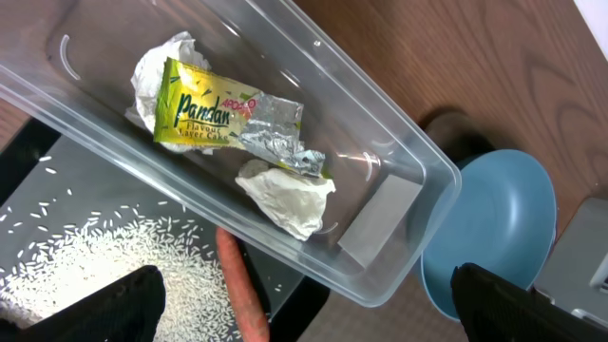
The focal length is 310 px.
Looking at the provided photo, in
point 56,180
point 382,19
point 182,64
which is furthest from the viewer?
point 382,19

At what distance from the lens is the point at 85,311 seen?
64 mm

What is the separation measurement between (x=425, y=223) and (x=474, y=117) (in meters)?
0.19

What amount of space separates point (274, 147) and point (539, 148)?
388mm

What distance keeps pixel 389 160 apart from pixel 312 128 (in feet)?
0.28

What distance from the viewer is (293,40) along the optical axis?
8.61 inches

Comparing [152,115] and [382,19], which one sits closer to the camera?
[152,115]

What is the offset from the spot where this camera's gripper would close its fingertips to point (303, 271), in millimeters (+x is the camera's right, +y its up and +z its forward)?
(-1, -35, 117)

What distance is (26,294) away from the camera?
240 millimetres

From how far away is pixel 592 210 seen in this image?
18.15 inches

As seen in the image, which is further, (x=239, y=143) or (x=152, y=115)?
(x=239, y=143)

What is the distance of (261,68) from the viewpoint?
0.28 meters

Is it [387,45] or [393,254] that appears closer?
[393,254]

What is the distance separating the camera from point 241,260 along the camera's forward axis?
28.7 centimetres

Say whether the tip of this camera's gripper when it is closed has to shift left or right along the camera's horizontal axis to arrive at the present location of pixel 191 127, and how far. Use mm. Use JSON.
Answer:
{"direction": "left", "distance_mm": 81}

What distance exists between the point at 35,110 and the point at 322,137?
21.6 cm

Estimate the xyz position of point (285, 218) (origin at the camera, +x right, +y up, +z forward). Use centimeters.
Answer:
(-1.8, -4.1, 26.7)

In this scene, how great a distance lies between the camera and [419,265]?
319mm

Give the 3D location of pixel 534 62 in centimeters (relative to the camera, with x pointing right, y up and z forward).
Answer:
(29.2, 14.0, 39.0)

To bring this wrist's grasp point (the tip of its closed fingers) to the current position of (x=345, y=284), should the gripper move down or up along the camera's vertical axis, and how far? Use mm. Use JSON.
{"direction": "down", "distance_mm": 52}

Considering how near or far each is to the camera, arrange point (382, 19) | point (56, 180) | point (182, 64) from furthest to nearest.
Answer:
point (382, 19), point (56, 180), point (182, 64)

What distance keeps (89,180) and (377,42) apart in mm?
289

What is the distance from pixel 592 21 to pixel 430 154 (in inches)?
14.54

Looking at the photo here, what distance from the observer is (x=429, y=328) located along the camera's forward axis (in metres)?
0.40

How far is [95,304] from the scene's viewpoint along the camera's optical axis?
0.222 feet

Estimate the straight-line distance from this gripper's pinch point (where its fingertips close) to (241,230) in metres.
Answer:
0.11

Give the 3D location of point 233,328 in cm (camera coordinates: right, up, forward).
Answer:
(-7.2, -15.5, 30.4)
